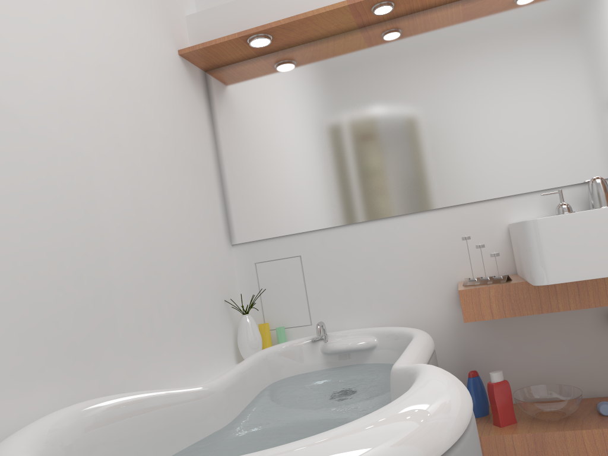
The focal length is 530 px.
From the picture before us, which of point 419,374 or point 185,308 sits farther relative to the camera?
point 185,308

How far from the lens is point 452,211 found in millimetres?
2319

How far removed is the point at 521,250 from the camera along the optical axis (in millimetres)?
1927

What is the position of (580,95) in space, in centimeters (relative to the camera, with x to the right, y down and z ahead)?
(114, -55, 217)

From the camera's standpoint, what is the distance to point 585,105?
2.17 m

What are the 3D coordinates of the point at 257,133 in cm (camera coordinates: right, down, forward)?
(-22, -46, 257)

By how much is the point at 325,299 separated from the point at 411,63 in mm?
1147

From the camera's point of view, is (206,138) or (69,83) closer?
(69,83)

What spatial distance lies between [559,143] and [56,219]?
193 cm

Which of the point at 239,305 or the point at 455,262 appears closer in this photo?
the point at 455,262

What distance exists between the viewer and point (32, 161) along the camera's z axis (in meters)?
1.44

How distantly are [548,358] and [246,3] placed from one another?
207cm

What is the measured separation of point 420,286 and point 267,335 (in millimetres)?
754

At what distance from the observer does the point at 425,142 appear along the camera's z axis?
2348mm

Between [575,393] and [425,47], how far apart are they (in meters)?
1.57

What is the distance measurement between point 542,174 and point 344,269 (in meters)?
0.95

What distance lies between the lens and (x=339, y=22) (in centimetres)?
234

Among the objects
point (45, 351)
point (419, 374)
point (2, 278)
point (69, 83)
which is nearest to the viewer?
point (419, 374)

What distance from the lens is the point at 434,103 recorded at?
7.67 ft

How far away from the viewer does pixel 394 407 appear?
0.85 meters

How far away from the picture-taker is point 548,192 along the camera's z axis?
2.21 meters

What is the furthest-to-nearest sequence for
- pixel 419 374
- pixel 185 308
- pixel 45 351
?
pixel 185 308 → pixel 45 351 → pixel 419 374

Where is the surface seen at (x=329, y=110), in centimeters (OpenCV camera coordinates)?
(12, -55, 247)
